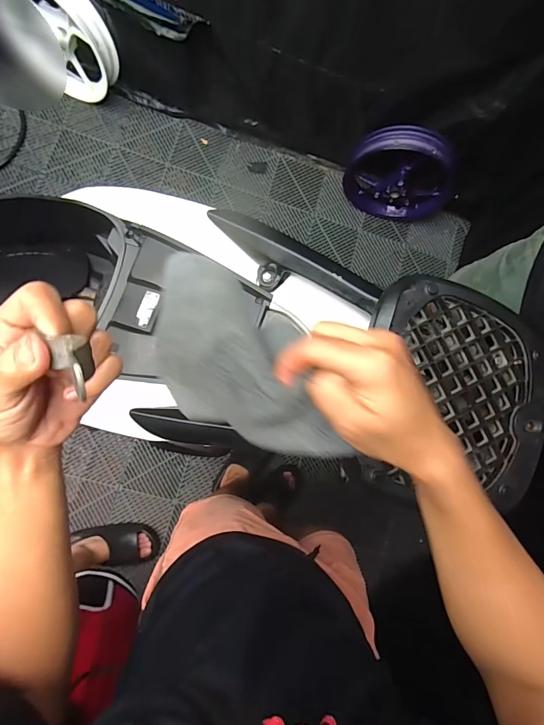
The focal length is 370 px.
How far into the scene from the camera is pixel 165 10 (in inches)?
40.62

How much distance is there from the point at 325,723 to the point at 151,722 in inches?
3.58

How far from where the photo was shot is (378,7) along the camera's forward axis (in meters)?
0.940

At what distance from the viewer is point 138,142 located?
1.439 metres

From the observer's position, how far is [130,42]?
3.980 ft

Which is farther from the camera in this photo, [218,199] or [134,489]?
[218,199]

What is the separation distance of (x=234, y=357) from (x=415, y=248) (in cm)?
153.2

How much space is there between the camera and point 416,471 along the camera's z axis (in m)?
0.240

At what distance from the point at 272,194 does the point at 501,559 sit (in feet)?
4.870

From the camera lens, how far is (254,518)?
0.652 metres

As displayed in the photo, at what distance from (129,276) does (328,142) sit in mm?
1154

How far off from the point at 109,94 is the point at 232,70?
51.4 cm

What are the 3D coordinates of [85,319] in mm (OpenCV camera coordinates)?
(-113, -26, 221)

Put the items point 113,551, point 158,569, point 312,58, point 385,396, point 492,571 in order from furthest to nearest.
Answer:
point 113,551, point 312,58, point 158,569, point 492,571, point 385,396

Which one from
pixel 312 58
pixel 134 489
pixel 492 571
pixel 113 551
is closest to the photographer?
pixel 492 571

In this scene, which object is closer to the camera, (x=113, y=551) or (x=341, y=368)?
(x=341, y=368)

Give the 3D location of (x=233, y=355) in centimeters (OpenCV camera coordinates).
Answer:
(-2.7, -0.5, 25.4)

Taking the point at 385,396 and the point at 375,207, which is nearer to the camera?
the point at 385,396

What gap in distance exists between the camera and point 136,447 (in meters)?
1.332

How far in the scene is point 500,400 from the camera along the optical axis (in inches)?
19.58

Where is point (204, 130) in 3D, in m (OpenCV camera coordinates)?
(-0.273, -0.943, 1.481)

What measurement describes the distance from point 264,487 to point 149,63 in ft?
5.021

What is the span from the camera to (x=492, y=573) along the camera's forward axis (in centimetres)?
27.0
